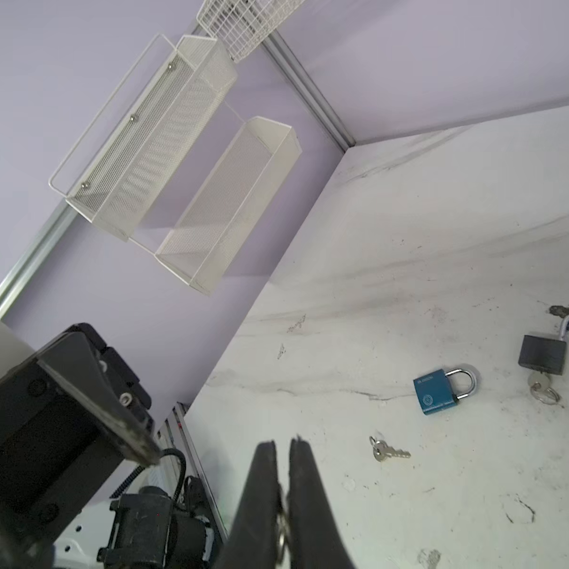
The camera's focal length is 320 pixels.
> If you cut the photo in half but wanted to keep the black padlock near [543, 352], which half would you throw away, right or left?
Left.
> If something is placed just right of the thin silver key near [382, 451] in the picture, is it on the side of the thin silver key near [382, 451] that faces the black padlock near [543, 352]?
Yes.
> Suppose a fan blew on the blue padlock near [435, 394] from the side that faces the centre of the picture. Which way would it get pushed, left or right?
Right.
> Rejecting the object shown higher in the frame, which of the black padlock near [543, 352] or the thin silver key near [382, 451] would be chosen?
The thin silver key.
